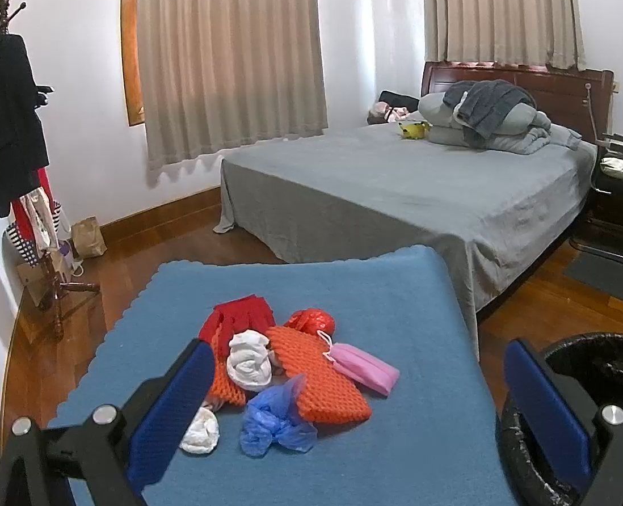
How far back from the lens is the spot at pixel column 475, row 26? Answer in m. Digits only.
2.28
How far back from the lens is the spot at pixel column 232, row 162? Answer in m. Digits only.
2.08
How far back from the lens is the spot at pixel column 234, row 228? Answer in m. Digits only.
2.32
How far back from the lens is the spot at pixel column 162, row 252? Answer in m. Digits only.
2.12
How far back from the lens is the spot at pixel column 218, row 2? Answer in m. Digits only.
2.07
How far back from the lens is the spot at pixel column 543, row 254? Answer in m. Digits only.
1.52
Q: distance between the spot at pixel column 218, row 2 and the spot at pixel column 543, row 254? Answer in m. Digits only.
2.78
